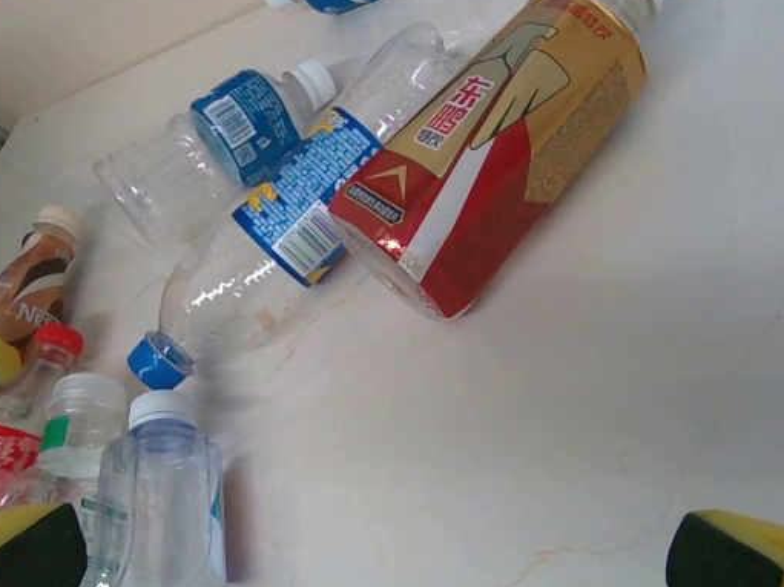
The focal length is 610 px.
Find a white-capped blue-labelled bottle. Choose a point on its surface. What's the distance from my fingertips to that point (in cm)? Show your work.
Where the fingertips would meet: at (375, 537), depth ≈ 9.4 cm
White-capped blue-labelled bottle: at (183, 172), depth ≈ 36.8 cm
Ahead = object depth - fingertip depth = 36.8 - 9.4 = 27.4 cm
Right of the fingertips ≈ -11.4 cm
Down from the fingertips ≈ -12.5 cm
Straight-line distance = sqrt(ahead^2 + right^2 + down^2) = sqrt(27.4^2 + (-11.4)^2 + (-12.5)^2) = 32.2 cm
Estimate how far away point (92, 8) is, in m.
0.580
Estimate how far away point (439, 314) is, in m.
0.258
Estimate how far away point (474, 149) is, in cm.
23.4
